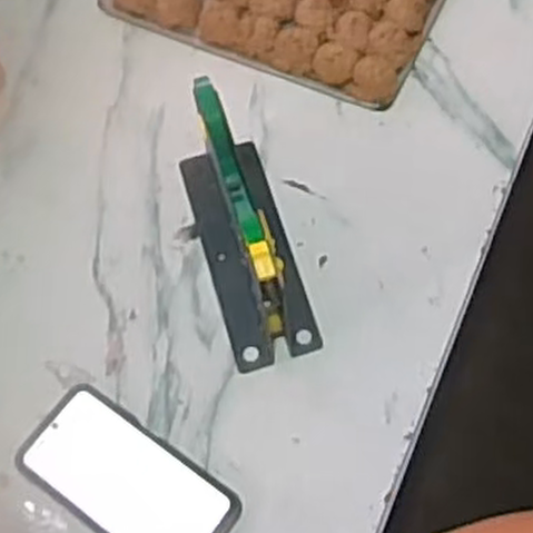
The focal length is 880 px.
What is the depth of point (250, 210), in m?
0.683
